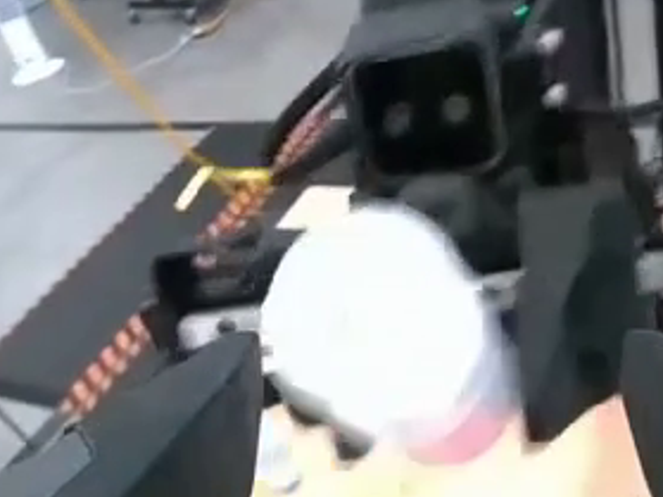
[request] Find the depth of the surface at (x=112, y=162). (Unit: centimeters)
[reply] 333.9 cm
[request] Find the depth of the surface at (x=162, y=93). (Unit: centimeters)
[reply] 383.6 cm
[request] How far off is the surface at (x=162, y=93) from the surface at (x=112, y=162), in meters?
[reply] 0.644 m
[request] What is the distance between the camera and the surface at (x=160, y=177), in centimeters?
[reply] 310.2 cm
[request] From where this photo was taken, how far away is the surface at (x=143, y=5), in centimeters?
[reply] 515.9 cm
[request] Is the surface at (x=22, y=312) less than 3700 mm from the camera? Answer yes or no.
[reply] yes
